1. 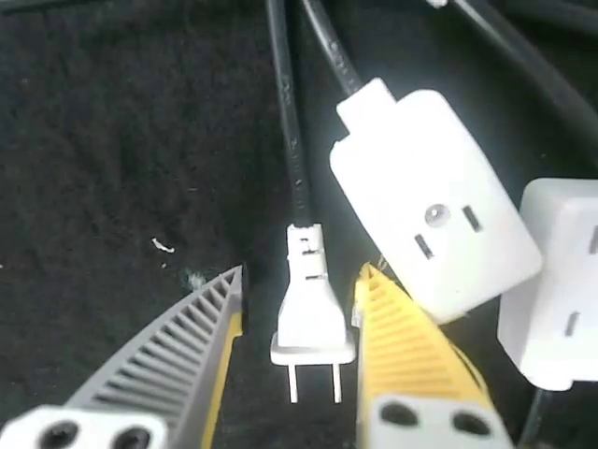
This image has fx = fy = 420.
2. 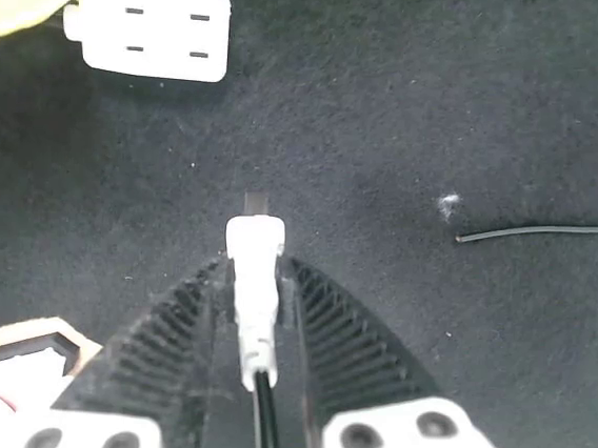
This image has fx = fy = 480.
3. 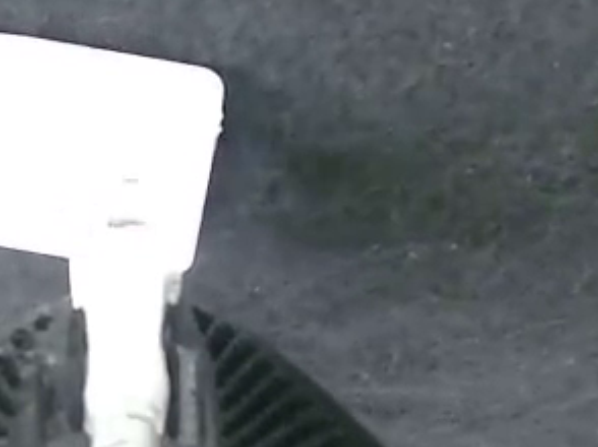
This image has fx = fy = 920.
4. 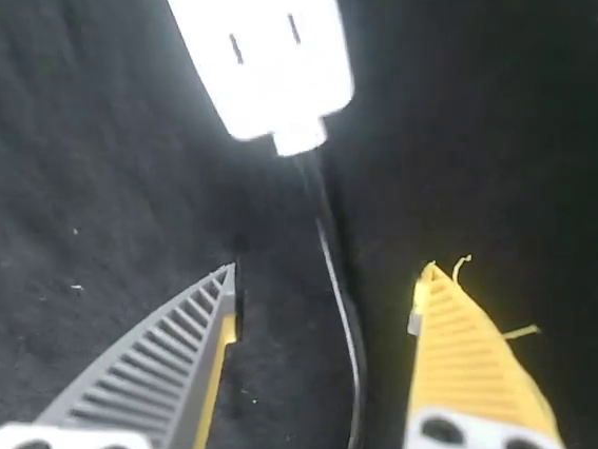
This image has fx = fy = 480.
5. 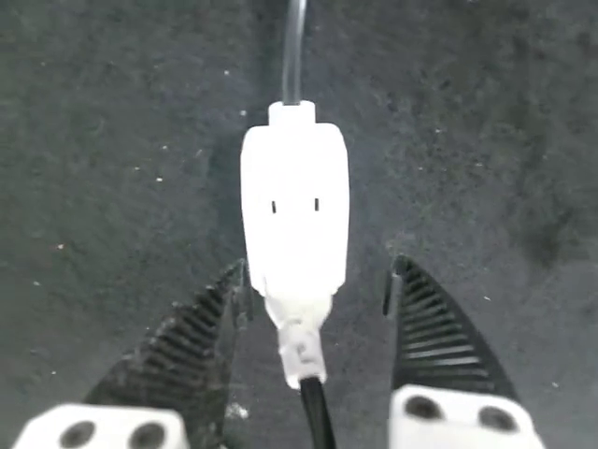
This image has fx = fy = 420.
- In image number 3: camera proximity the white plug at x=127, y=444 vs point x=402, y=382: white plug at x=127, y=444
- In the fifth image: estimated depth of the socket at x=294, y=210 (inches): 4.6
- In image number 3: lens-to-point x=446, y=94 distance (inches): 5.6
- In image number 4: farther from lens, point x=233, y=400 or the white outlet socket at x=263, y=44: point x=233, y=400
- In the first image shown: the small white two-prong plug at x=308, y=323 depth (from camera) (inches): 4.5
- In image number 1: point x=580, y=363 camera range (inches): 4.0
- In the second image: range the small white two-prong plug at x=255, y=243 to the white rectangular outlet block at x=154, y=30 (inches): 3.5
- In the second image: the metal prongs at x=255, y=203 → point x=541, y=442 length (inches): 9.3
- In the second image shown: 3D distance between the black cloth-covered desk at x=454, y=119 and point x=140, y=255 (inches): 5.7
